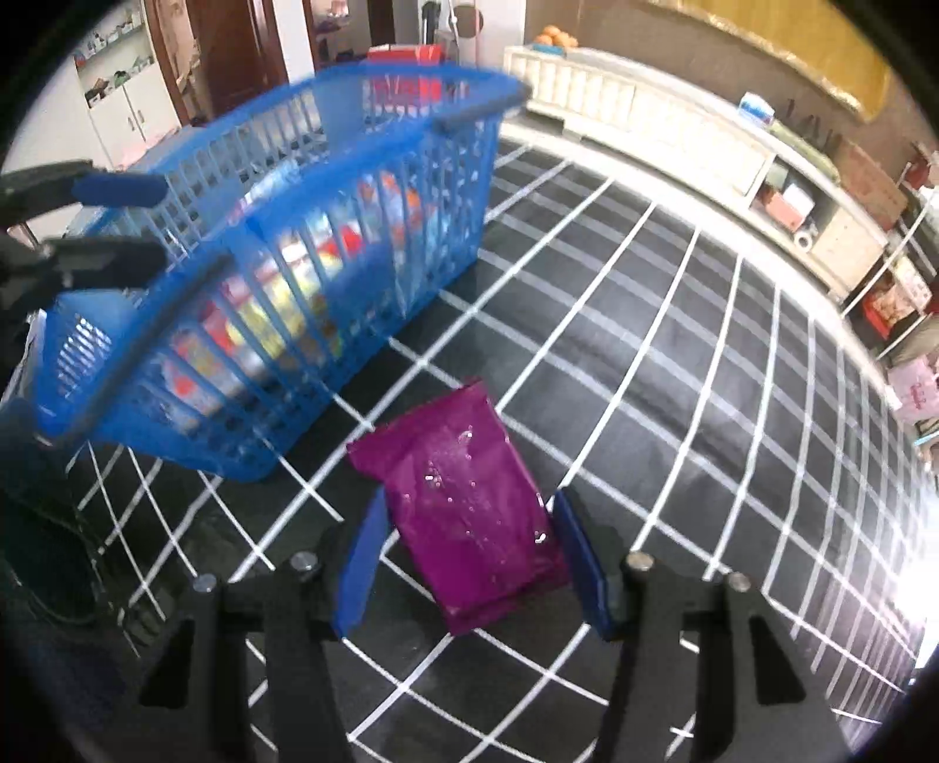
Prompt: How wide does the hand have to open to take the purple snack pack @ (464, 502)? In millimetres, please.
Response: 47 mm

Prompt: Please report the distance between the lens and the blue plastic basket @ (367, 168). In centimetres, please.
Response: 9.3 cm

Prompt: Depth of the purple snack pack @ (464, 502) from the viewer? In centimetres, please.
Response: 11.5 cm

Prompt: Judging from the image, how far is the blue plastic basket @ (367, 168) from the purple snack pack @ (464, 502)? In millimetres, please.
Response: 113 mm

